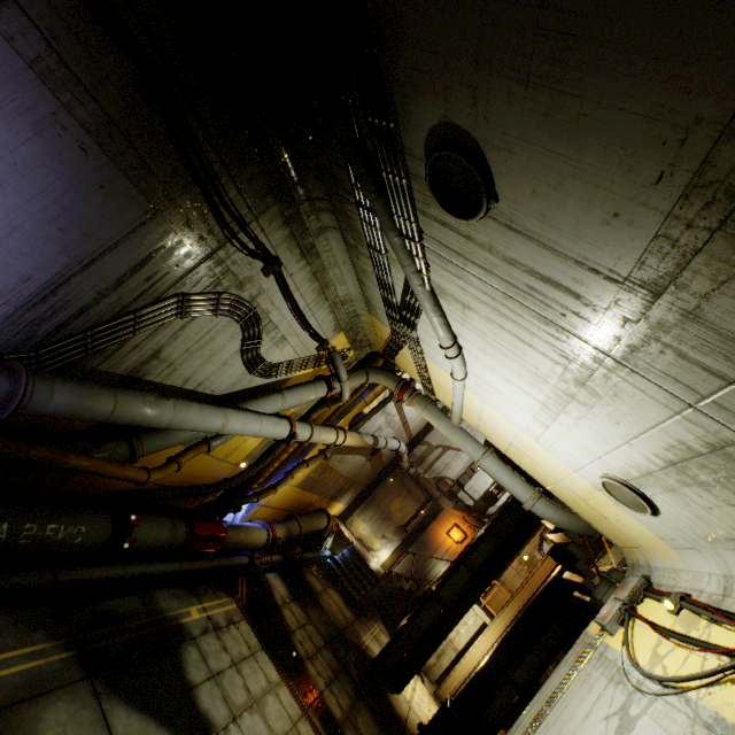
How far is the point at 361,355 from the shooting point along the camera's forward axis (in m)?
11.2

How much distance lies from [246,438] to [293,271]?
15.5 ft

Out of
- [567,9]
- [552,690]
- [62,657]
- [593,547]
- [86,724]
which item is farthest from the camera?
[593,547]

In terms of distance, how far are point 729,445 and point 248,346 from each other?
715 cm

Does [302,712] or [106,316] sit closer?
[106,316]

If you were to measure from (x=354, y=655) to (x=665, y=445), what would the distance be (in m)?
11.9

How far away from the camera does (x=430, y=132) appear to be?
11.4 ft

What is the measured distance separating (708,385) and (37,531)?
26.6 feet

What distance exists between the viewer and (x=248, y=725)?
636 centimetres

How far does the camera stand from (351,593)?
51.7ft

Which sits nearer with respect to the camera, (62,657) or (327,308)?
(62,657)

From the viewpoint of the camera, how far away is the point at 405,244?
5.04 meters

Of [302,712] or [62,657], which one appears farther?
[302,712]

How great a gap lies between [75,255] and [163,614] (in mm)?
6336

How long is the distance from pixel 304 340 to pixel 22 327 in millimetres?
5042

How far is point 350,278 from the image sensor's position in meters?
8.16

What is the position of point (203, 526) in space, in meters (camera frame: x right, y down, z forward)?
(-3.83, 3.73, 8.61)

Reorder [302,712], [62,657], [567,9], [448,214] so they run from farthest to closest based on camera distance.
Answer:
[302,712]
[62,657]
[448,214]
[567,9]

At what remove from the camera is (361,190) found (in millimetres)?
4945

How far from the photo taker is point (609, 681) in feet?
18.6

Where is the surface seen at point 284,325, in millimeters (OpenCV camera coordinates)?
(-1798, -905, 7938)

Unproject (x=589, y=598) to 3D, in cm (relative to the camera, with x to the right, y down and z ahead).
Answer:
(616, 642, 1020)

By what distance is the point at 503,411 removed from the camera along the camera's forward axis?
23.8 feet
